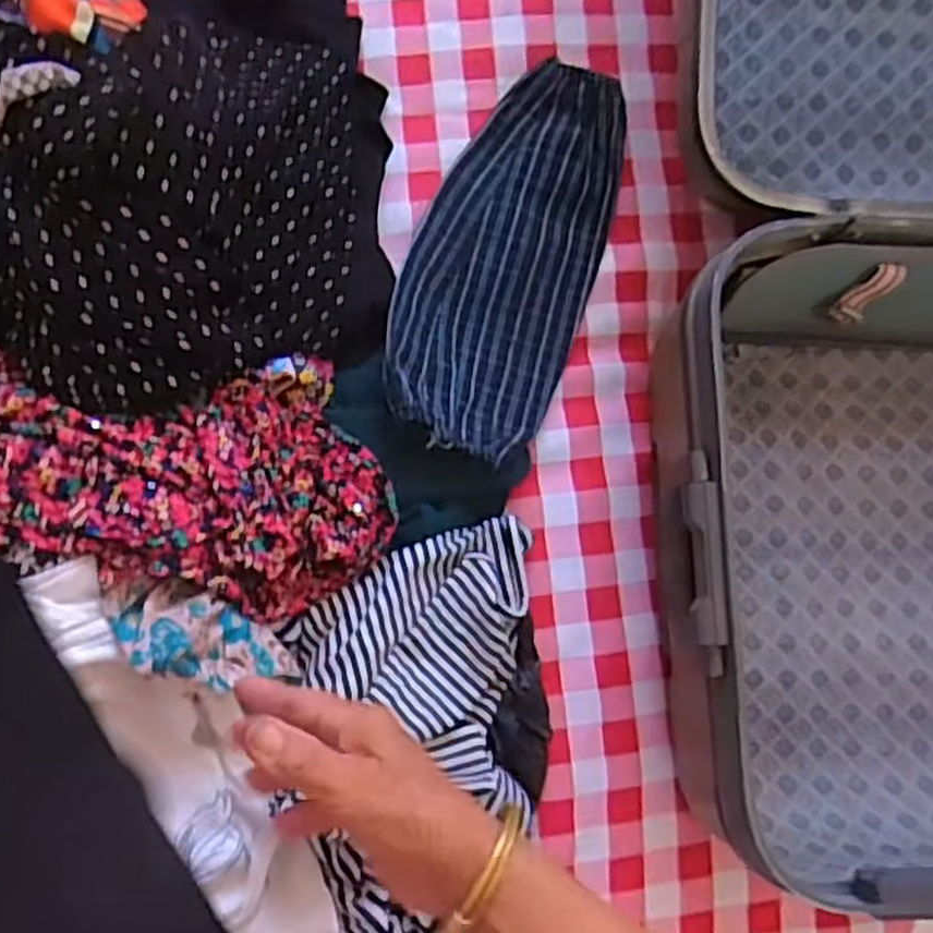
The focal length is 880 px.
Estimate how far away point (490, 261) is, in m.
0.619
